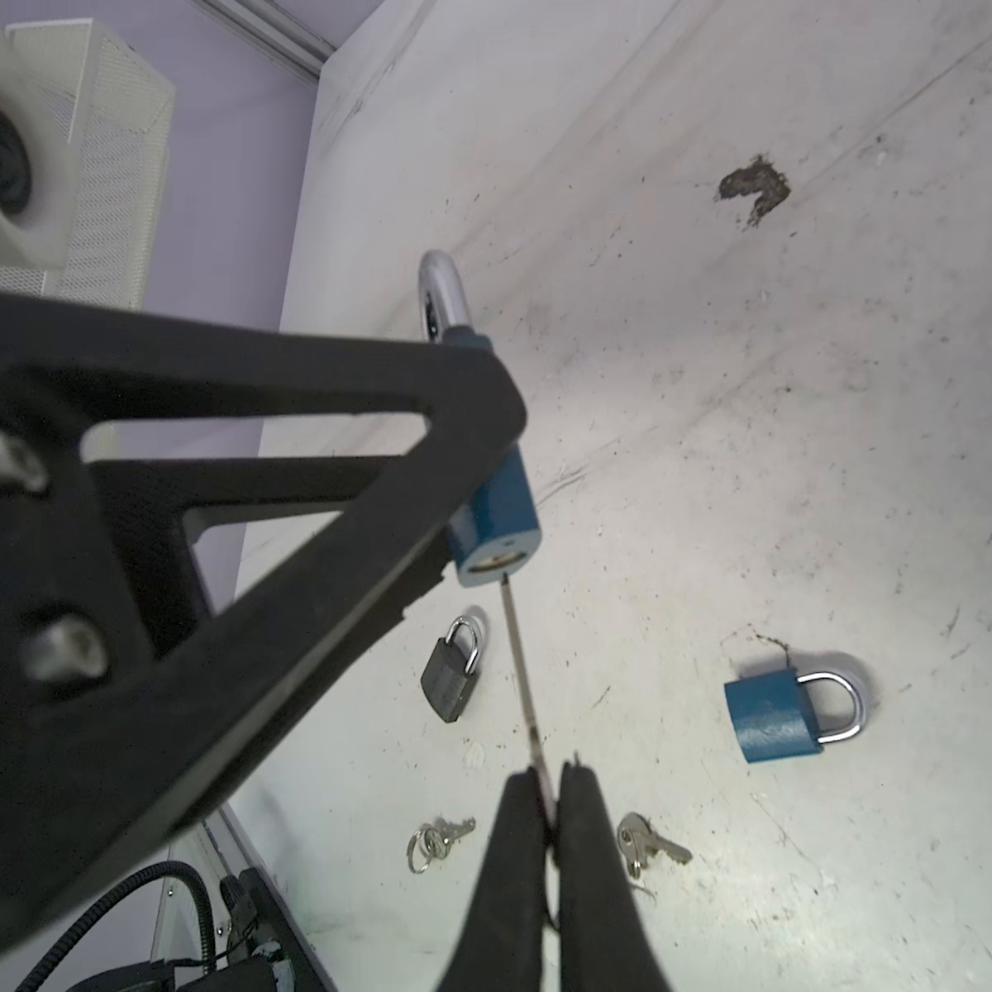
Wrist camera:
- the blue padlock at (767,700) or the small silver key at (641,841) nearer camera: blue padlock
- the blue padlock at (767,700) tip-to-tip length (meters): 0.040
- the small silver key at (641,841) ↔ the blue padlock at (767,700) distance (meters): 0.081
